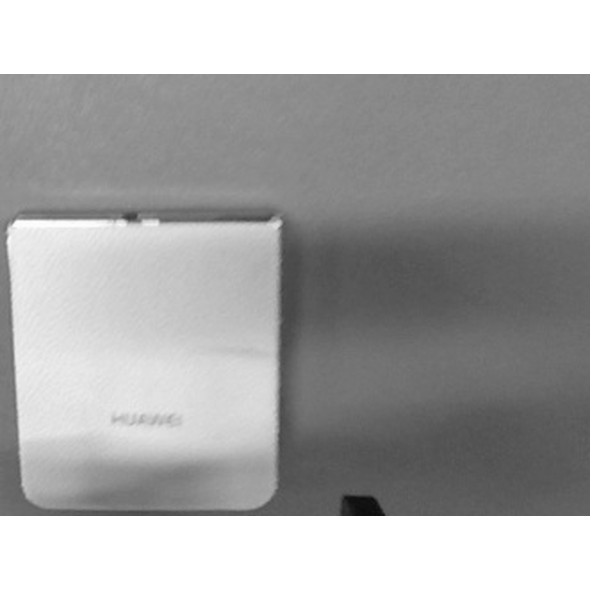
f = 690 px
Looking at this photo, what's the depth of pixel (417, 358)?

21.1 cm

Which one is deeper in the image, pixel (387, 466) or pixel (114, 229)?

Pixel (387, 466)

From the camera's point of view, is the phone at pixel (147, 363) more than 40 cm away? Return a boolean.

False

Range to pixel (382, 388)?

21.2 cm

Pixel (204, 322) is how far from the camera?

18.9 cm

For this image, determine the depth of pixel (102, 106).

18.7 cm

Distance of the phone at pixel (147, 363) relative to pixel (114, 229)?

3.8 cm

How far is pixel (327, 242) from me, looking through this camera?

20.1 cm

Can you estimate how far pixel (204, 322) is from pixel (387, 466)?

7.4 cm

